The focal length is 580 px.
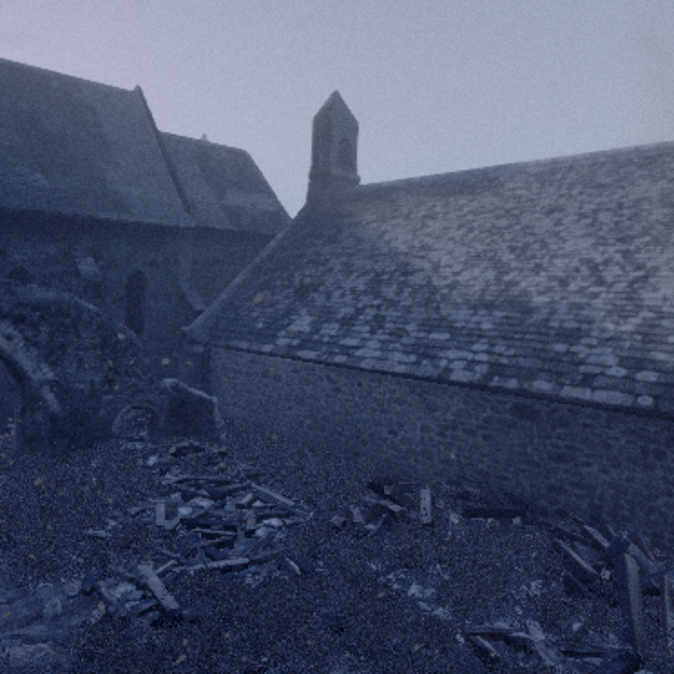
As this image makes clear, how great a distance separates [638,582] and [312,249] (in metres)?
15.0

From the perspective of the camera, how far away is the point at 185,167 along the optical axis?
24.9 m

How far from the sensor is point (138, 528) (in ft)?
33.8

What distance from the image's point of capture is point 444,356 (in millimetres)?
14584

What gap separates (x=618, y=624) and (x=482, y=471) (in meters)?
4.76

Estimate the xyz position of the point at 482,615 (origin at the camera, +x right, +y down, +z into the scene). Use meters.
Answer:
(2.04, 4.00, 8.92)

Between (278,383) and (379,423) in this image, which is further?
(278,383)

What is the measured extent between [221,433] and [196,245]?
9820 millimetres

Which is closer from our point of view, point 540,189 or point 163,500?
point 163,500

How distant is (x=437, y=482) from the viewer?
1422 cm

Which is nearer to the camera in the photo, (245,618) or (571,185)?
(245,618)

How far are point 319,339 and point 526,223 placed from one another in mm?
6688

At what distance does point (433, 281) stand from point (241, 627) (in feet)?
37.1

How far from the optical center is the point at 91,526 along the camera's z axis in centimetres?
1080

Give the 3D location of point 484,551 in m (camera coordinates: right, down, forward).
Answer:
(2.41, 3.60, 10.37)

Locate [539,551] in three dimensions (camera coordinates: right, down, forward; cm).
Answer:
(359, 389, 1134)

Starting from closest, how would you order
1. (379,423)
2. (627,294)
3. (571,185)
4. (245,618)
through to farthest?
(245,618), (627,294), (379,423), (571,185)

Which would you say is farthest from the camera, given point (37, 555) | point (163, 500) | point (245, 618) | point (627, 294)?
point (627, 294)

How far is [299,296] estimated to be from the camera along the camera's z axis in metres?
19.7

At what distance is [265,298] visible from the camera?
20.7 metres

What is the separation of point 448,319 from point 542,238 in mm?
3482

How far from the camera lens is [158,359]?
2189cm

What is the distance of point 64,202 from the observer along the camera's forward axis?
18.6 m
